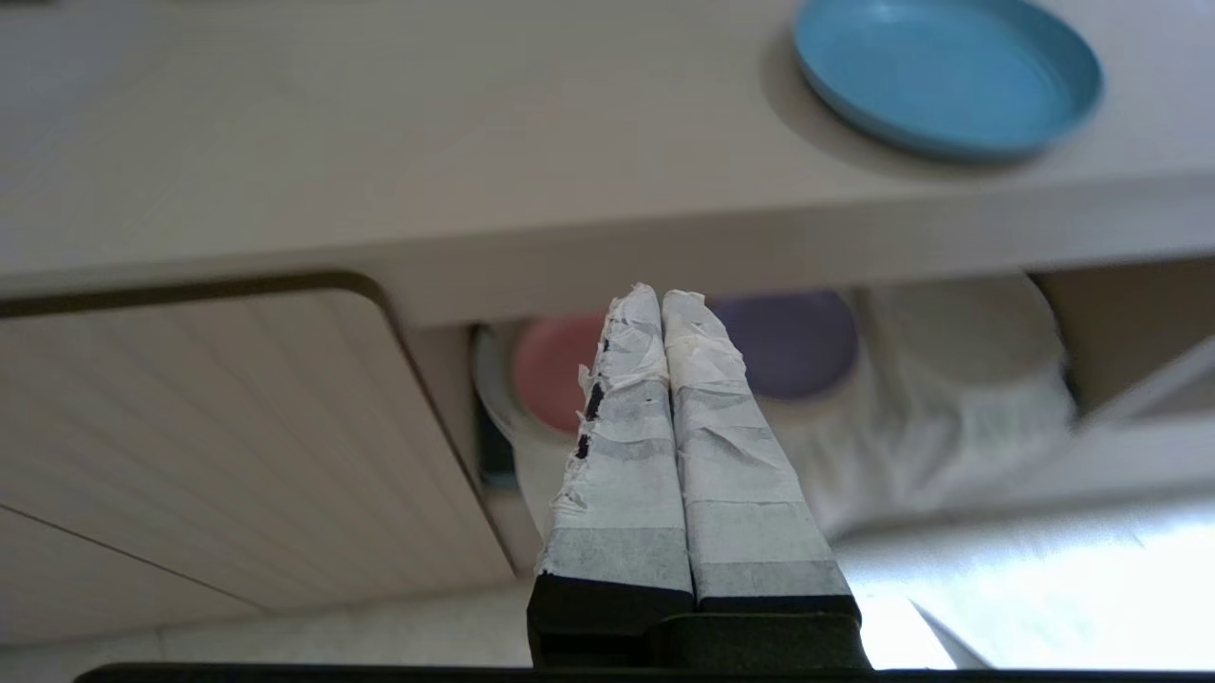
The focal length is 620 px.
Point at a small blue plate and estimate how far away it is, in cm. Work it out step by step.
Location: (963, 77)
Edges: (809, 80), (1103, 80)
Span in pixels = 1103 - 809 = 294 px
Physical span: about 18.2 cm
Distance from the camera = focal length * physical span / span in pixels = 620 * 18.2 / 294 = 38.4 cm
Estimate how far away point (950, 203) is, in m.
0.367
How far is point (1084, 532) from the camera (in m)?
1.086
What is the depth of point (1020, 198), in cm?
37.3
